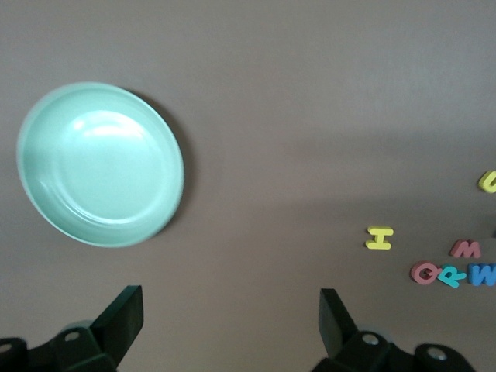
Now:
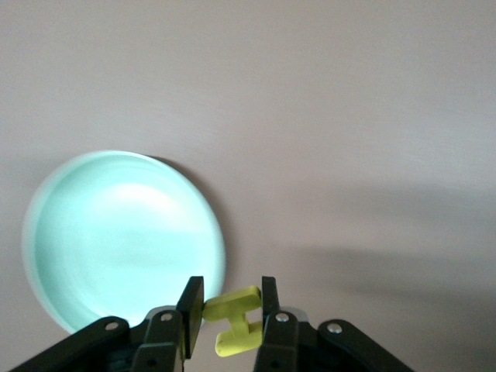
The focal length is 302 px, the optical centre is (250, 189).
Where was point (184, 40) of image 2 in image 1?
out of view
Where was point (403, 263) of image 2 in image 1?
[323, 146]
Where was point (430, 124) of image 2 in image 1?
[330, 33]
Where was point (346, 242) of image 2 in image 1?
[279, 136]
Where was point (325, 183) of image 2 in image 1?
[256, 91]
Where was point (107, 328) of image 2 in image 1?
on the gripper
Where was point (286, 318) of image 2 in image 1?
on the gripper
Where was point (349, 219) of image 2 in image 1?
[279, 118]
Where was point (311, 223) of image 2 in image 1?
[251, 125]
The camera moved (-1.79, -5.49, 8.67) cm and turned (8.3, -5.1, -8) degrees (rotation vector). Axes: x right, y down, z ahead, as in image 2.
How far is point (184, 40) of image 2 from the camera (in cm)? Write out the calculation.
Same point in image 1: out of view, so can't triangulate
Estimated depth ≈ 29.2 cm
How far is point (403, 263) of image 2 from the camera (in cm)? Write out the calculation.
Same point in image 1: (323, 146)
Lens distortion: small
Without the rotation = (323, 146) rotated by (-8.3, 5.1, 8) degrees = (354, 202)
Shift in y = 202 − 263 = -61 px
Pixels from centre = 202 − 189 = 13 px
Depth = (focal length × move down − pixels from centre × move ahead) / shift = (302 × (-5.49) − 13 × 8.67) / (-61) = (-1657.98 − 112.71) / (-61) = -1770.69 / (-61) = 29.0 cm
